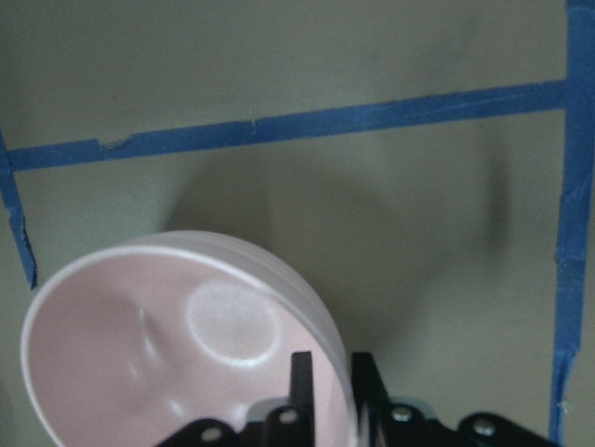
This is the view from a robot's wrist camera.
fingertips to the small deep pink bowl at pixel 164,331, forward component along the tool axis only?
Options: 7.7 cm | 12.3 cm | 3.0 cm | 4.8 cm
3.0 cm

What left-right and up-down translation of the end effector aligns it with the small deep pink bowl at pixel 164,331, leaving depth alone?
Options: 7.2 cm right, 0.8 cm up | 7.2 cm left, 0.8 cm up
7.2 cm left, 0.8 cm up

